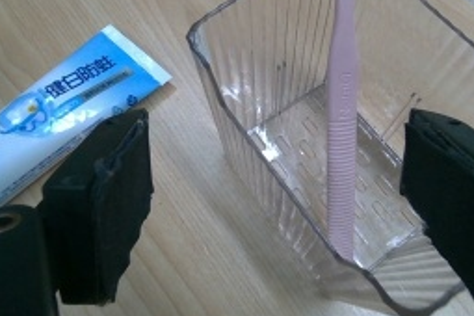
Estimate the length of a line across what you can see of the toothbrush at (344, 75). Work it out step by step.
Real size: about 1.2 cm
Endpoints: (328, 75), (357, 75)
Size in pixels = 357 - 328 = 29 px
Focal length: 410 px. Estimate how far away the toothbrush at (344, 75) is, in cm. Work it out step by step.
Depth = focal length * real size / size in pixels = 410 * 1.2 / 29 = 17.0 cm
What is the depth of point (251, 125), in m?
0.230
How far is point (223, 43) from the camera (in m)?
0.155
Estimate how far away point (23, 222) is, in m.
0.067
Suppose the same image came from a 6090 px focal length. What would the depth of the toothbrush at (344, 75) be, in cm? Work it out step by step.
Depth = focal length * real size / size in pixels = 6090 * 1.2 / 29 = 252.0 cm
